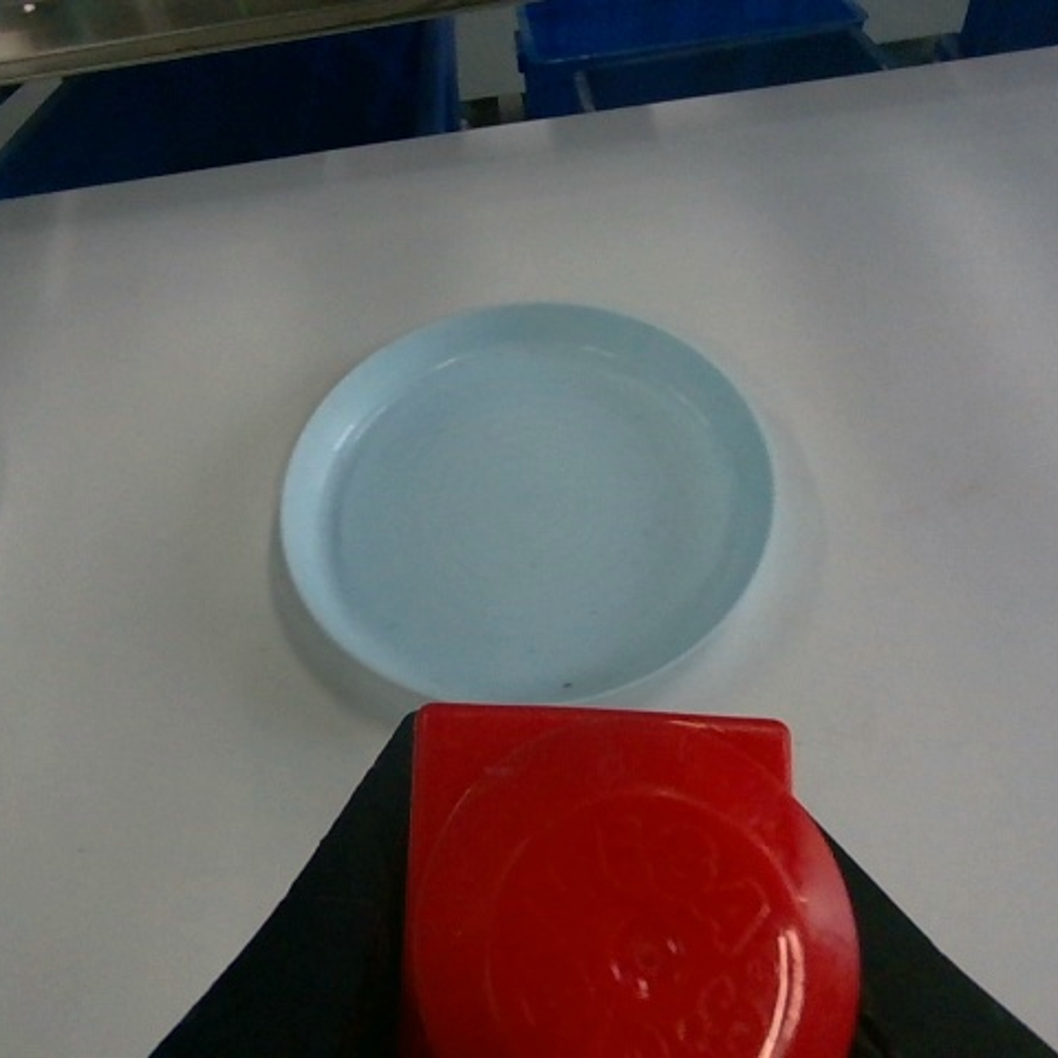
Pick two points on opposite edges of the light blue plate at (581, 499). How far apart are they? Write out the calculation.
Real size ≈ 18.4 cm
Endpoints: (281, 515), (774, 490)
Apparent size = √((774 − 281)² + (515 − 490)²) = 494 px
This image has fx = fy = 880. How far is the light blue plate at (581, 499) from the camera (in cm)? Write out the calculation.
Distance = focal length × real size / apparent size = 880 × 18.4 / 494 = 32.8 cm
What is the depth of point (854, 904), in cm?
6.7
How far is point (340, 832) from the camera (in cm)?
7.4
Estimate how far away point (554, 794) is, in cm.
6.7
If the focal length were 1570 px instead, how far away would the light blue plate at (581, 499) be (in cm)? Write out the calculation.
Distance = focal length × real size / apparent size = 1570 × 18.4 / 494 = 58.5 cm
